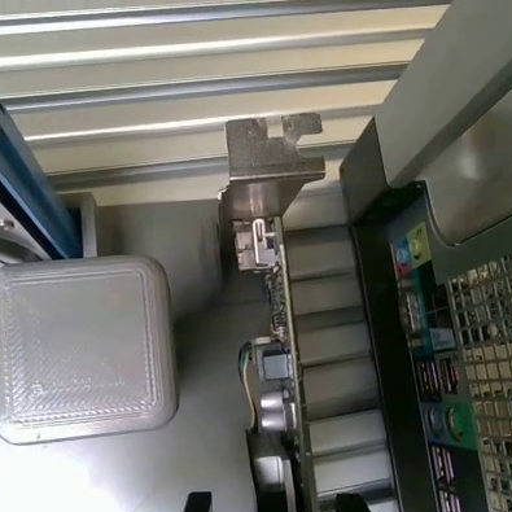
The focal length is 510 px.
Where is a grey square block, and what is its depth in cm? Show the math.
Pixel: (84, 350)
Opposite edges: (72, 260), (88, 437)
Size in pixels = sqrt((88 - 72)**2 + (437 - 260)**2) = 178 px
Actual size ~ 2.8 cm
Distance = focal length * actual size / size in pixels = 510 * 2.8 / 178 = 8.0 cm
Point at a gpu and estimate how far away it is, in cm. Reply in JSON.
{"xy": [276, 388], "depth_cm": 14.2}
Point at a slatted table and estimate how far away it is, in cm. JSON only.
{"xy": [187, 77], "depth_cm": 24.4}
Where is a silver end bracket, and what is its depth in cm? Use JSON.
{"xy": [271, 163], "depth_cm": 10.2}
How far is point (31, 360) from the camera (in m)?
0.079
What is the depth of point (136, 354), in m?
0.080
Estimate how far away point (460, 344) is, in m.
0.176
